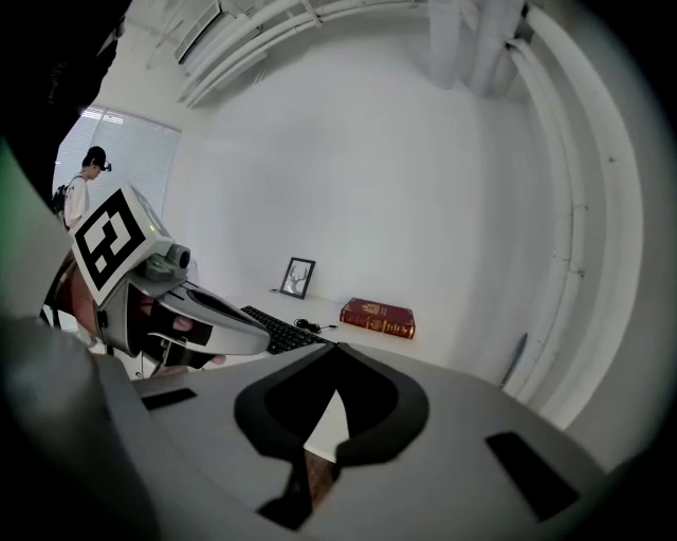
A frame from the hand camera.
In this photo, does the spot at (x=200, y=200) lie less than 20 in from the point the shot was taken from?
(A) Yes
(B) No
B
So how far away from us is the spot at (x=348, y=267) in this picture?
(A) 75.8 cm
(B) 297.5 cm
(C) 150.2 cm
A
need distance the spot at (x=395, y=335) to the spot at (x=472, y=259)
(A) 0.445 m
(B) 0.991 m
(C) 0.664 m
A
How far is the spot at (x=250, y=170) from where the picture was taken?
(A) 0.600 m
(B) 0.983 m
B
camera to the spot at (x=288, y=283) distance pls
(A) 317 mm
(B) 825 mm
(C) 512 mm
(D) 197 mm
B
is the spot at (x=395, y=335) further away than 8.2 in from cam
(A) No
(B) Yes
B
